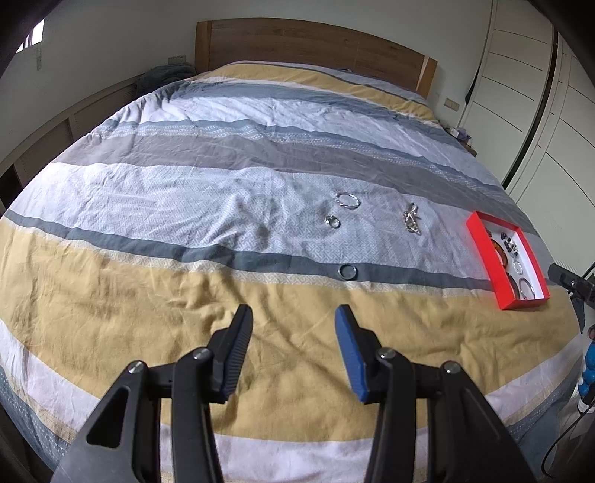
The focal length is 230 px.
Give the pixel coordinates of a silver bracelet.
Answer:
(347, 200)

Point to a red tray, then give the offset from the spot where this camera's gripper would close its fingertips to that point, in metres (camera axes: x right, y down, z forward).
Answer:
[483,253], offset (0.353, -0.029, 0.187)

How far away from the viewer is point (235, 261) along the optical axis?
0.248 meters

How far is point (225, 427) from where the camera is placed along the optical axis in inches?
5.56

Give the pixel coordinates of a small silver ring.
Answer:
(332, 222)

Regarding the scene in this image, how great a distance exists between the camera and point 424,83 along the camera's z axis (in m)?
1.240

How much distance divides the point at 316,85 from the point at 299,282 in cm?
123.7

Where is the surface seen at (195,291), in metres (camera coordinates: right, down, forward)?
(-0.101, 0.042, 0.215)

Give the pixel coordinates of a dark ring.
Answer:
[347,271]

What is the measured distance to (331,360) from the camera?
0.630ft

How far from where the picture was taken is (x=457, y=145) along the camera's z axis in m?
0.858

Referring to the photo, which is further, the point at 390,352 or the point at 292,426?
the point at 292,426

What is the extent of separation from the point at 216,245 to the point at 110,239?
6.14 inches

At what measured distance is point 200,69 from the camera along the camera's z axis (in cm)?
123.5

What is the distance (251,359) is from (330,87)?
1.355m

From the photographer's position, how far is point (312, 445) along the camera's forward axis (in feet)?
0.451

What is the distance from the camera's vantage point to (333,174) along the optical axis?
389 millimetres

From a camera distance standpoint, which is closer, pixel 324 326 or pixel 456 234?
pixel 324 326

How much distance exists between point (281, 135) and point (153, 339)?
1.602ft

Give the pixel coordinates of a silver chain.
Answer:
(412,218)

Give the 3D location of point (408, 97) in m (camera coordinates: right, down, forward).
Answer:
(0.769, -1.033, 1.142)

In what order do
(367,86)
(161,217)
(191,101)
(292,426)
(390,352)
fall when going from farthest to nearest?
(367,86)
(191,101)
(161,217)
(292,426)
(390,352)

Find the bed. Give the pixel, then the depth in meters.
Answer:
(186, 186), 0.320 meters
